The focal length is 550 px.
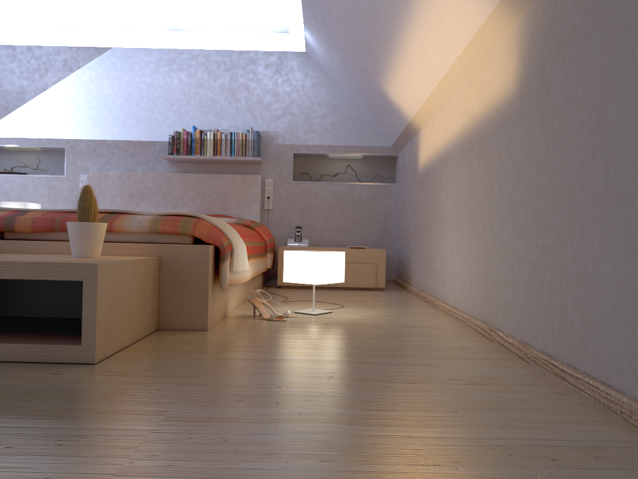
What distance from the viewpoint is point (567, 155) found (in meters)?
1.63

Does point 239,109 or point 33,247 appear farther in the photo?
point 239,109

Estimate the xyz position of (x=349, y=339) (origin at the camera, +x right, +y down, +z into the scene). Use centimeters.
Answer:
(12, 40, 219)

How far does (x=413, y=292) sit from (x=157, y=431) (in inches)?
125

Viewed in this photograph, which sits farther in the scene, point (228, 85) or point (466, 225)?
point (228, 85)

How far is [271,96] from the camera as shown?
5.34 m

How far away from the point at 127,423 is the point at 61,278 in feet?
2.26

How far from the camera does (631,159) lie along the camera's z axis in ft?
4.24

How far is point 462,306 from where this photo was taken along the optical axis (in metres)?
2.79

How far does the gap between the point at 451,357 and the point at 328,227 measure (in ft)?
11.5

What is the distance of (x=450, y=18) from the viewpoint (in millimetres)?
2499

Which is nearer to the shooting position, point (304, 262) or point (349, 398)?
point (349, 398)

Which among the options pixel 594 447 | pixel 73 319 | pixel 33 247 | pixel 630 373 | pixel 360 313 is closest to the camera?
pixel 594 447

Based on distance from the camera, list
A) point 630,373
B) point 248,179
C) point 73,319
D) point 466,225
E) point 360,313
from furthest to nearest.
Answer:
point 248,179 > point 360,313 > point 466,225 > point 73,319 > point 630,373

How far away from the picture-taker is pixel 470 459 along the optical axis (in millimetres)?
1002

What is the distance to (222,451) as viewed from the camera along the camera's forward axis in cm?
102

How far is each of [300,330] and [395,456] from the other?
1.40 meters

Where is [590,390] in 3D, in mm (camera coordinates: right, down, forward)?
(697, 387, 1415)

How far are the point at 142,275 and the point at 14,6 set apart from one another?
4070 millimetres

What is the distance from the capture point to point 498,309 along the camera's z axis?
7.29 ft

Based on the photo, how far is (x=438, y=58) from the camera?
2929mm

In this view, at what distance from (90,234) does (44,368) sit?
0.59m

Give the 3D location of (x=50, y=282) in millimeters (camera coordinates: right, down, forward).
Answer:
(-1079, 171, 2218)
